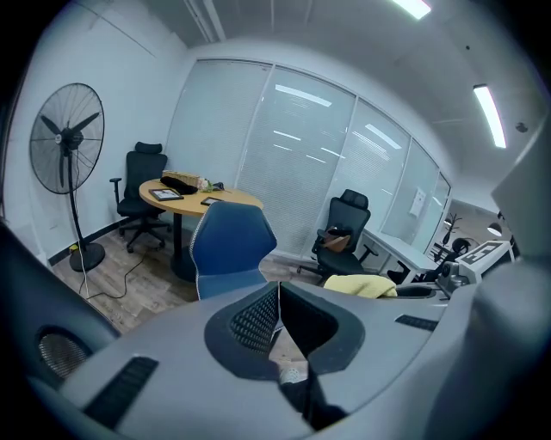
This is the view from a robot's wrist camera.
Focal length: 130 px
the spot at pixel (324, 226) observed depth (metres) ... 1.6
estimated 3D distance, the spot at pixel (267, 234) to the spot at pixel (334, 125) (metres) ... 1.5
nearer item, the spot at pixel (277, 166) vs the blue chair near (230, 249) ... blue chair near (230, 249)
